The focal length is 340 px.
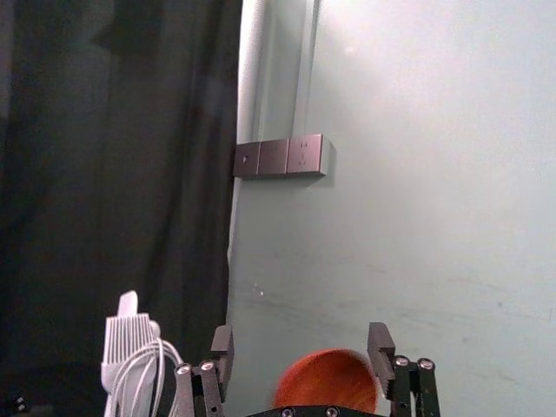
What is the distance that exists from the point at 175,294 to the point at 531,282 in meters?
0.731

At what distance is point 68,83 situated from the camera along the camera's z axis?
698 mm

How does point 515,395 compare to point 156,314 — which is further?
point 156,314

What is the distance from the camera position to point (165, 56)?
33.02 inches

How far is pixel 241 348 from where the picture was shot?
0.861 m

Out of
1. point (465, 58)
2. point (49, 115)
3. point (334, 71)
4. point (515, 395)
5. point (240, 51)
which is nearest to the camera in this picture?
point (515, 395)

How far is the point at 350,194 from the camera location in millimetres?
737

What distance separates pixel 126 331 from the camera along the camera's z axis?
24.1 cm

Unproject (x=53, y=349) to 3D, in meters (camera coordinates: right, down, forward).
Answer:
(-0.471, 0.296, 0.713)

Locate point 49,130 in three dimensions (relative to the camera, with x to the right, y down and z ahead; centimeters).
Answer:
(-45.9, -15.8, 68.1)

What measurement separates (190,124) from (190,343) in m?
0.557

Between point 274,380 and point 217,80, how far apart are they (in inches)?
30.58

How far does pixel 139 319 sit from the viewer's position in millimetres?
249

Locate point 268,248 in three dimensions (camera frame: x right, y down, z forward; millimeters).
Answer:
(-23, 98, 852)

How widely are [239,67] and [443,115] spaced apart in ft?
1.912

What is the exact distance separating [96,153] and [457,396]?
2.767 ft

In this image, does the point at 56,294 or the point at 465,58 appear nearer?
the point at 465,58

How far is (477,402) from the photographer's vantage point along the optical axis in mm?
556

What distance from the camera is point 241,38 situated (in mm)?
981

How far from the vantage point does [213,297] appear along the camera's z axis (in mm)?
872

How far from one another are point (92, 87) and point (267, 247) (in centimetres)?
53.1

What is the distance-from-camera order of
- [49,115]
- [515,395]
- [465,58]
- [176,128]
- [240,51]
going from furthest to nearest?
1. [240,51]
2. [176,128]
3. [49,115]
4. [465,58]
5. [515,395]

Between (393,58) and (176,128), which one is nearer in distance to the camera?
(393,58)
